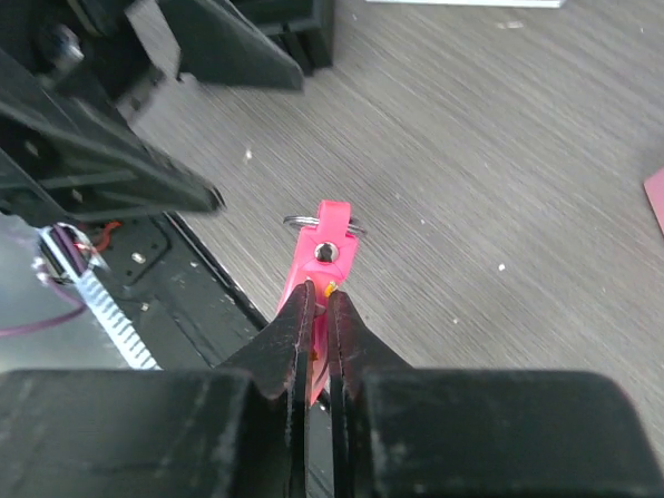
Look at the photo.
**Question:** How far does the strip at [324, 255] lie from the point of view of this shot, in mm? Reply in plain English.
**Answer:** The camera's distance to the strip at [324, 255] comes out to 140 mm.

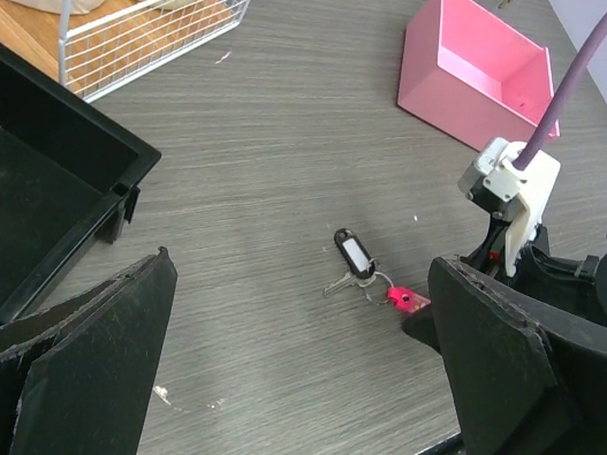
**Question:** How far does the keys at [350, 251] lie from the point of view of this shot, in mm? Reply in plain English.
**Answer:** The camera's distance to the keys at [350, 251] comes out to 389 mm.

